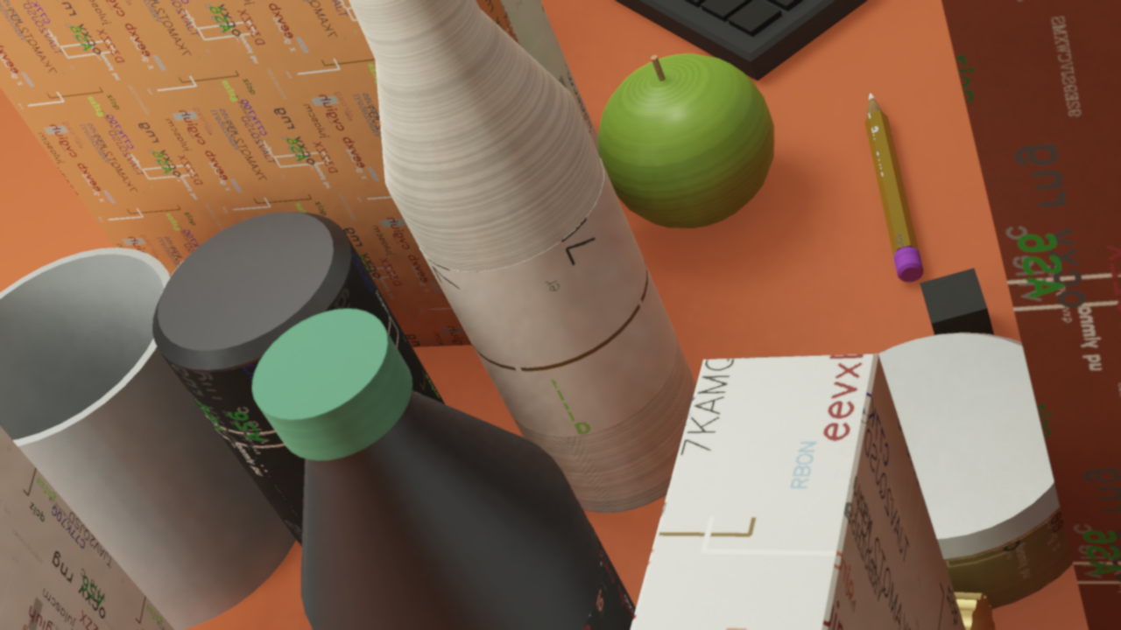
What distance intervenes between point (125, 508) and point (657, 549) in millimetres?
285

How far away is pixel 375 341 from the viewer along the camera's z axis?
0.350 metres

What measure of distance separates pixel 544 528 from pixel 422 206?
13.8cm

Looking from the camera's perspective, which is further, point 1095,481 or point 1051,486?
point 1051,486

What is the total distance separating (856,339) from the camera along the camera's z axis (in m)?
0.587

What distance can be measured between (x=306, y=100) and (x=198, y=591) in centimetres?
17.1

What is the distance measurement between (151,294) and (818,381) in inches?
12.84

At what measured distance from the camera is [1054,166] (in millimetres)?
268

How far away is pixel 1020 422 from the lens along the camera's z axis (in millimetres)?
494

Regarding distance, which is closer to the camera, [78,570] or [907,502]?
[907,502]

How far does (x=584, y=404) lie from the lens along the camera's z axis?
53.3 cm

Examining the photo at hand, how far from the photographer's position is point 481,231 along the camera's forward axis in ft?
1.586

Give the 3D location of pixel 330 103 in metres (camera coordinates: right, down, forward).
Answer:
(-0.076, -0.070, 0.573)

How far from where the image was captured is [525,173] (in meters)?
0.476

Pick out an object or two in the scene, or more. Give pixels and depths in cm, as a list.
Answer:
- block [956,304]: 55.3 cm

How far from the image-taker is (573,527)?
0.382 metres

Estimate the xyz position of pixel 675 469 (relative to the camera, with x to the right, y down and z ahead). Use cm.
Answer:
(2.2, 3.0, 33.3)

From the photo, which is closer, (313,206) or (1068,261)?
(1068,261)
